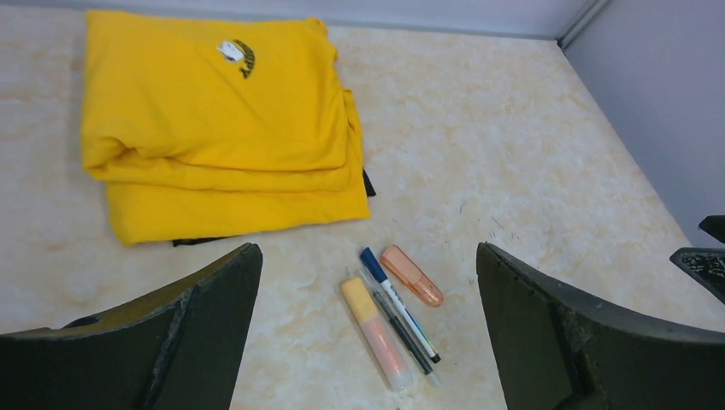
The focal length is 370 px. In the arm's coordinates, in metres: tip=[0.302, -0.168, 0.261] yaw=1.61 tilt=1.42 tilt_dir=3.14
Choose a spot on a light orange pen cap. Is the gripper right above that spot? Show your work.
Light orange pen cap: pixel (396, 260)
Going straight down, the gripper lands at: (296, 354)
Gap right in the picture ≈ 0.098 m
Gap up in the picture ≈ 0.100 m
Picture right, in the arm's axes = (cos(yaw), sin(yaw)) = (cos(1.61), sin(1.61)) = (-0.039, 0.999)
Picture up, in the arm's axes = (-sin(yaw), cos(yaw)) = (-0.999, -0.039)
Move = gap right · picture right + gap up · picture up = 0.098 · (-0.039, 0.999) + 0.100 · (-0.999, -0.039) = (-0.104, 0.094) m
Target = tip + move = (0.302, -0.168) + (-0.104, 0.094) = (0.198, -0.074) m
Distance to move = √((-0.104)² + 0.094²) = 0.140 m
Lined up (within 0.02 m)? 0.140 ≥ 0.02, so no
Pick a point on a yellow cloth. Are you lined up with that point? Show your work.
Yellow cloth: pixel (222, 134)
Going straight down, the gripper lands at: (296, 354)
Gap right in the picture ≈ -0.103 m
Gap up in the picture ≈ 0.197 m
Picture right, in the arm's axes = (cos(yaw), sin(yaw)) = (cos(1.61), sin(1.61)) = (-0.039, 0.999)
Picture up, in the arm's axes = (-sin(yaw), cos(yaw)) = (-0.999, -0.039)
Move = gap right · picture right + gap up · picture up = -0.103 · (-0.039, 0.999) + 0.197 · (-0.999, -0.039) = (-0.193, -0.111) m
Target = tip + move = (0.302, -0.168) + (-0.193, -0.111) = (0.109, -0.279) m
Distance to move = √((-0.193)² + (-0.111)²) = 0.223 m
Lined up (within 0.02 m)? 0.223 ≥ 0.02, so no
